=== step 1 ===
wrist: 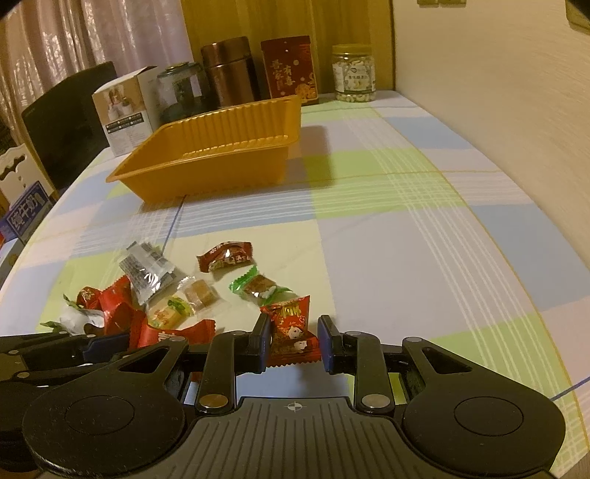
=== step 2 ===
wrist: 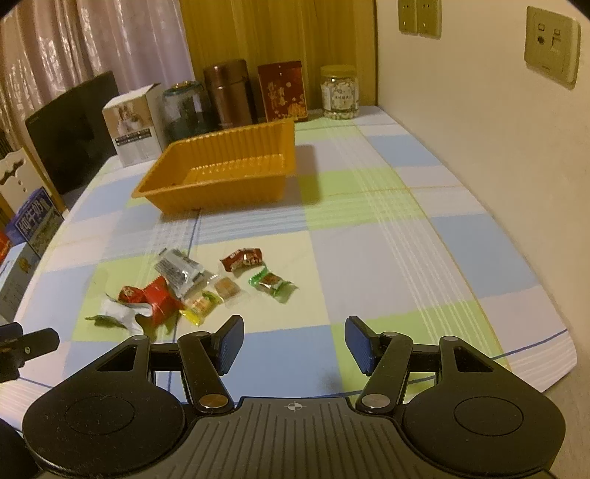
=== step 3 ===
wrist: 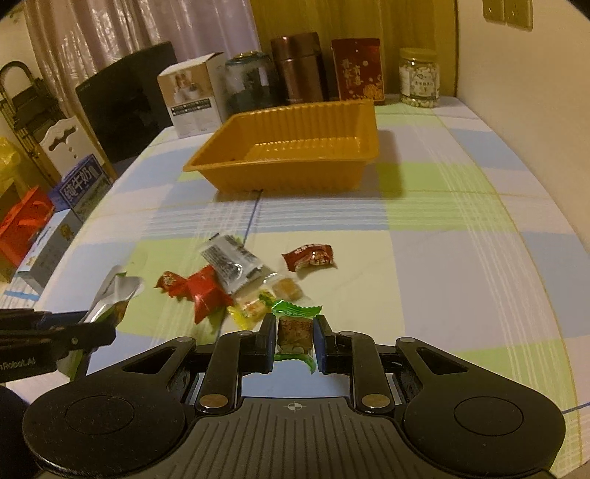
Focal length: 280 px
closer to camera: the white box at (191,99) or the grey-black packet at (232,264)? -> the grey-black packet
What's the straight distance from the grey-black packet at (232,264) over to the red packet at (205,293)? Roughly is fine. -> 47 mm
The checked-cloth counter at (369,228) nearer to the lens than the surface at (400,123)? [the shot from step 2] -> yes
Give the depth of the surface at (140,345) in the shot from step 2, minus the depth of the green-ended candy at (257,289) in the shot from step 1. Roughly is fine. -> -132 mm
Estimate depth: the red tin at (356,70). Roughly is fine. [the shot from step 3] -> 519 mm
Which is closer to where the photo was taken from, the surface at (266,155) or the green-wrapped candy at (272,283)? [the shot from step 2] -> the green-wrapped candy at (272,283)
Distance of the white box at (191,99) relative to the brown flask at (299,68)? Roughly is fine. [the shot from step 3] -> 256 mm
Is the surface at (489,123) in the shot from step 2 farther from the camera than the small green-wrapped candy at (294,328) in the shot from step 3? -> yes
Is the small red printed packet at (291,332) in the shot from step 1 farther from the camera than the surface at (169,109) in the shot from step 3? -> no
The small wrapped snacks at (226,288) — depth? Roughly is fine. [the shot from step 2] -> 308 mm
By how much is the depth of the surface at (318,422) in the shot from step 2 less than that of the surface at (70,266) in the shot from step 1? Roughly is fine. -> 239 mm
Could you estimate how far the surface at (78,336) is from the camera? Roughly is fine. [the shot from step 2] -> 275 mm
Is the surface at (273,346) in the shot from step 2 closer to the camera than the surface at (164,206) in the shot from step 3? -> yes
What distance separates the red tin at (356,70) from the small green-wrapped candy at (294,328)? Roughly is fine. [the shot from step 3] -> 591 mm
